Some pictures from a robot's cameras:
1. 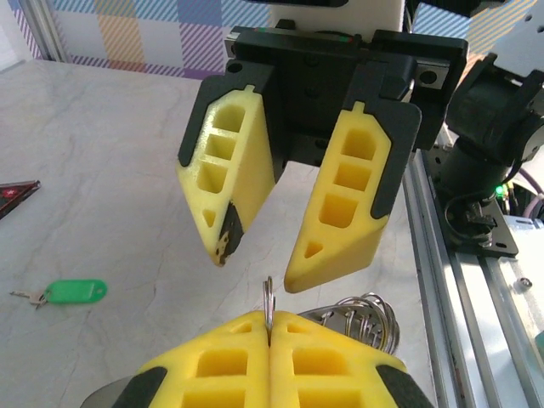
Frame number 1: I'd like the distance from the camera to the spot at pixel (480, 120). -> The distance between the lens and the spot at pixel (480, 120) is 31.8 cm.
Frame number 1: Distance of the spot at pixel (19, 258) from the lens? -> From the look of it, the spot at pixel (19, 258) is 31.2 cm from the camera.
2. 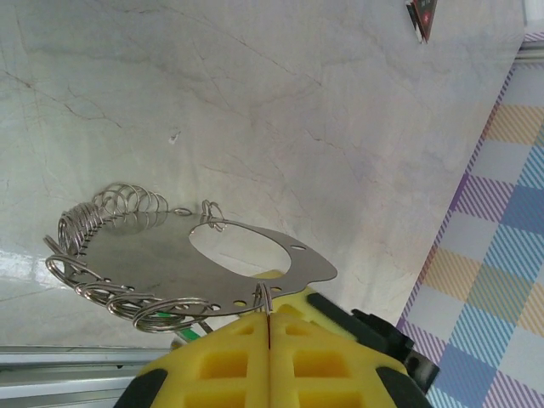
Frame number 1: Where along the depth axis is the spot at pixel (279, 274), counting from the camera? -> Along the camera's viewing axis, the spot at pixel (279, 274) is 31.4 cm out.
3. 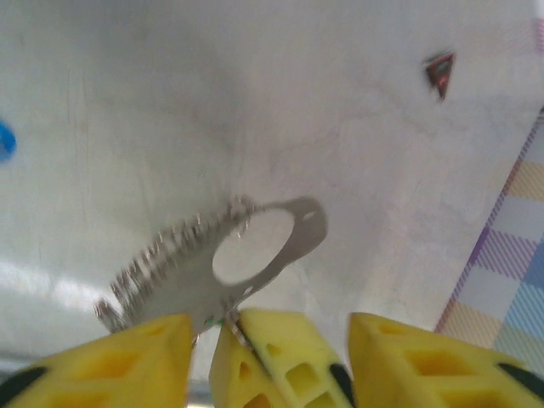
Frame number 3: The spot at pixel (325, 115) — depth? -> The camera is separated from the spot at pixel (325, 115) by 33.2 cm.
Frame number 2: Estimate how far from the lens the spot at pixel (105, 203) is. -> Along the camera's viewing axis, the spot at pixel (105, 203) is 22.0 cm out.
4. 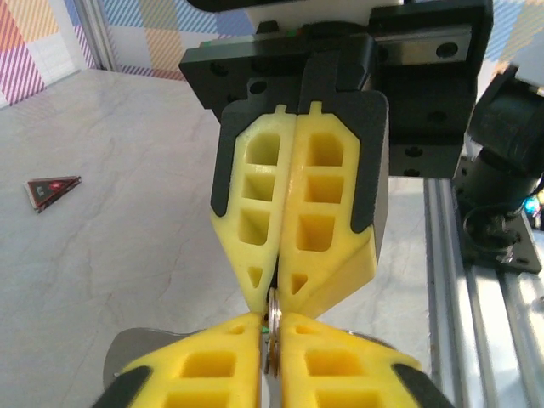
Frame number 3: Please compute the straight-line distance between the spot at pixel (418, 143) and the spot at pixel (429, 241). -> The vector from the spot at pixel (418, 143) to the spot at pixel (429, 241) has a length of 17.6 cm.
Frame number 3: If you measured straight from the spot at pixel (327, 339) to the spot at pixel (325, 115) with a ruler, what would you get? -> The spot at pixel (327, 339) and the spot at pixel (325, 115) sit about 28.2 cm from each other.
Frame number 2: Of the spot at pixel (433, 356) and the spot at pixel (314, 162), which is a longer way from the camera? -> Between the spot at pixel (433, 356) and the spot at pixel (314, 162), the greater distance from the camera belongs to the spot at pixel (433, 356).
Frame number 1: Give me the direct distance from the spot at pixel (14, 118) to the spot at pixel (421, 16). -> Measured in 3D, the distance from the spot at pixel (14, 118) to the spot at pixel (421, 16) is 67.5 cm.
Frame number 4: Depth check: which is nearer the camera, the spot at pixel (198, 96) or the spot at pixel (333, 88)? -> Between the spot at pixel (198, 96) and the spot at pixel (333, 88), the lens is nearest to the spot at pixel (333, 88).
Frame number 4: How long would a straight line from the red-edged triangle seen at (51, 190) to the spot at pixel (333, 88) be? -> The vector from the red-edged triangle seen at (51, 190) to the spot at pixel (333, 88) has a length of 42.0 cm.
